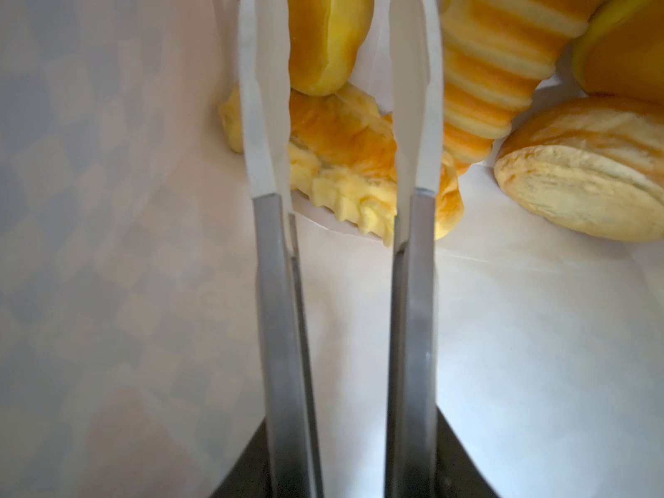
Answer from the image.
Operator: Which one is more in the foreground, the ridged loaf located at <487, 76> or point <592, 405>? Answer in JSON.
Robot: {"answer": "ridged loaf located at <487, 76>"}
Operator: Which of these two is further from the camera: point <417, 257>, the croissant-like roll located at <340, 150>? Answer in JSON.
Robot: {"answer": "croissant-like roll located at <340, 150>"}
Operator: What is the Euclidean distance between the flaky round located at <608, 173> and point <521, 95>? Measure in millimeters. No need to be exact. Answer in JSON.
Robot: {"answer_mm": 58}
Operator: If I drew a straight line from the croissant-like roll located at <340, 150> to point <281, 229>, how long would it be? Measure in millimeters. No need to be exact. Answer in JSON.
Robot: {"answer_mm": 104}
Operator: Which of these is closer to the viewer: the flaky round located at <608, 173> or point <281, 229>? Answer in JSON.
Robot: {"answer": "point <281, 229>"}
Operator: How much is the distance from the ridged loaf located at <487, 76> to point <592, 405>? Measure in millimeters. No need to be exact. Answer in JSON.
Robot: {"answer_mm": 205}
